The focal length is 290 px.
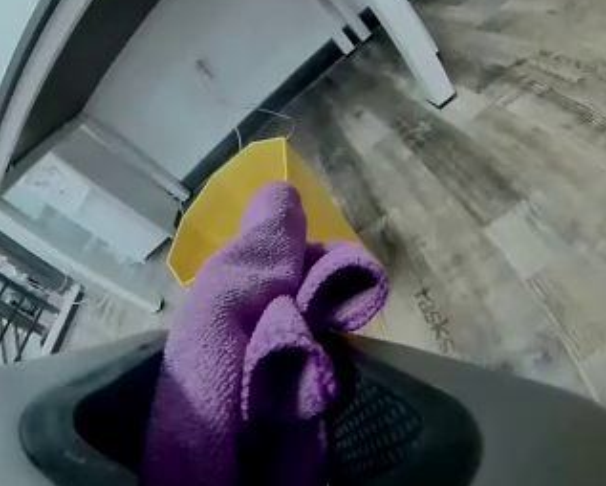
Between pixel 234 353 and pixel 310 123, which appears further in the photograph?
pixel 310 123

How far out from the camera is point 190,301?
0.325 ft

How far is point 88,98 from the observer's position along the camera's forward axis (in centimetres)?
99.7

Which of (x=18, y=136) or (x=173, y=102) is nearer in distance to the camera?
(x=18, y=136)

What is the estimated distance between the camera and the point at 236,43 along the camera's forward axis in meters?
1.00

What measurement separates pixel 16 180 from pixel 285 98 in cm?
115.5

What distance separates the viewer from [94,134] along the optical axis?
1.09 meters

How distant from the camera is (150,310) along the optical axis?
3.193 feet

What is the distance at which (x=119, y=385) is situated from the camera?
0.07m

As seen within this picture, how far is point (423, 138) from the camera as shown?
59.3 cm

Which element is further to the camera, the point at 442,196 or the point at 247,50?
the point at 247,50

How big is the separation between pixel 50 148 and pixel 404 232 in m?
1.26

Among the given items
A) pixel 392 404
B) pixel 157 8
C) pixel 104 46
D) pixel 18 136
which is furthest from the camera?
pixel 157 8

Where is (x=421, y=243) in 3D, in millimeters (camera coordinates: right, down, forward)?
(198, 5, 482)

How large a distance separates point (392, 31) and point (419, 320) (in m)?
0.52

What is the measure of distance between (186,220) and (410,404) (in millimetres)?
420

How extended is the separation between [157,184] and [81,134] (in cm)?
46.7

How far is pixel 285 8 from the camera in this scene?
37.13 inches

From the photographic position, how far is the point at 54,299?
6.406 ft

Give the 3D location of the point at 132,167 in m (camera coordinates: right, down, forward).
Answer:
(-0.856, -0.365, 1.259)

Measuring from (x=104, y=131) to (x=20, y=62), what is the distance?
916mm

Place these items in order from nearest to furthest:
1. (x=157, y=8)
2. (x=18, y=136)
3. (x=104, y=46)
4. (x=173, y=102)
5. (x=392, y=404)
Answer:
(x=392, y=404) → (x=18, y=136) → (x=104, y=46) → (x=157, y=8) → (x=173, y=102)

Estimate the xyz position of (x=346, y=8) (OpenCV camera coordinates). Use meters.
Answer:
(0.219, -0.935, 0.953)
